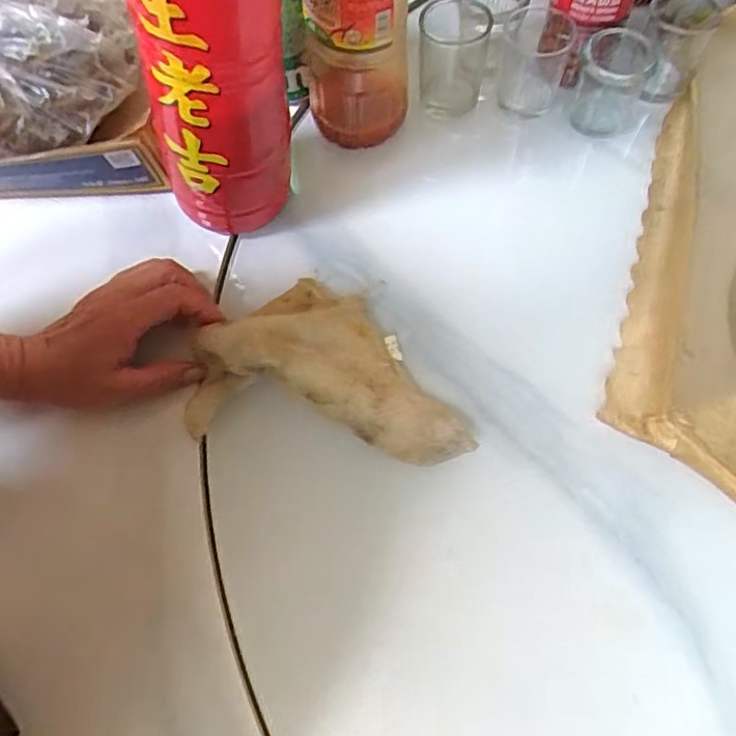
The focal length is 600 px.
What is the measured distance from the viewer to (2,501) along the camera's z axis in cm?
40.0

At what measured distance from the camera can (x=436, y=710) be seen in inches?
13.34

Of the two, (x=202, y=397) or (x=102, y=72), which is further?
(x=102, y=72)

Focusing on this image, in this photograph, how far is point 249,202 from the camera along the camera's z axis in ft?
1.40

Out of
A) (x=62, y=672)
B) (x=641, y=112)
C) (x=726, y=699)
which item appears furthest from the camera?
(x=641, y=112)

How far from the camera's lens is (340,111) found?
47.6 centimetres

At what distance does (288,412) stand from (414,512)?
0.10 meters

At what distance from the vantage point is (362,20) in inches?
15.52

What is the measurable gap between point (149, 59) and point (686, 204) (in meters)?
0.38

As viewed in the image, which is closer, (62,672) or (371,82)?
(62,672)

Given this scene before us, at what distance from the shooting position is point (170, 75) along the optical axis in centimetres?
32.9

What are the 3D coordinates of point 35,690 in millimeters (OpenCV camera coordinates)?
(-202, 196, 365)

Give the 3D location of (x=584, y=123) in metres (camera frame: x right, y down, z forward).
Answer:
(0.179, -0.202, 0.496)

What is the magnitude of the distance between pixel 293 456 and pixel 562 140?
35.5 centimetres

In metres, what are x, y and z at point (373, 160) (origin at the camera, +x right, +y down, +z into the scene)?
(0.005, -0.175, 0.507)

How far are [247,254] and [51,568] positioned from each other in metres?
0.26

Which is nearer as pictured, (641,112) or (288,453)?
(288,453)

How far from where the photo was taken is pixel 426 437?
0.37 metres

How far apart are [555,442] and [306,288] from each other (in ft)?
0.67

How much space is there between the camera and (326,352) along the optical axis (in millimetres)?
383

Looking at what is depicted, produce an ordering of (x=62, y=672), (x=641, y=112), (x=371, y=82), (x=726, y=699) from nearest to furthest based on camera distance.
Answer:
(x=726, y=699), (x=62, y=672), (x=371, y=82), (x=641, y=112)

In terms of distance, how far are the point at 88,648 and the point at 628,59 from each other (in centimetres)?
58.9

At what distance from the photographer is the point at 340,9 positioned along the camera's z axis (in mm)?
392
